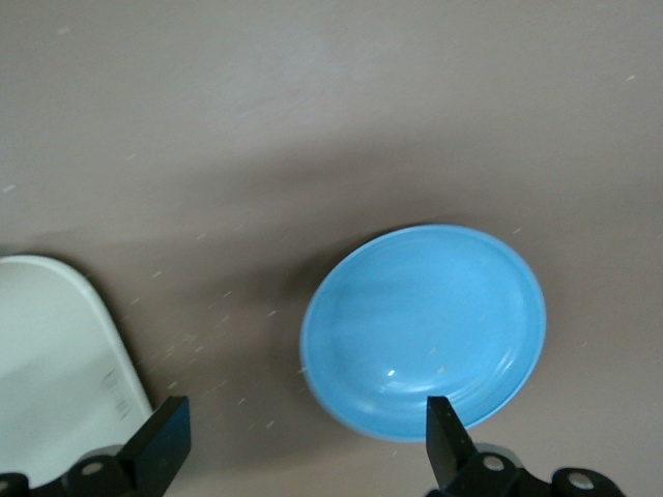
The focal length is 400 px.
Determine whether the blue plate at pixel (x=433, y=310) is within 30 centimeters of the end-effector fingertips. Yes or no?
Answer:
Yes
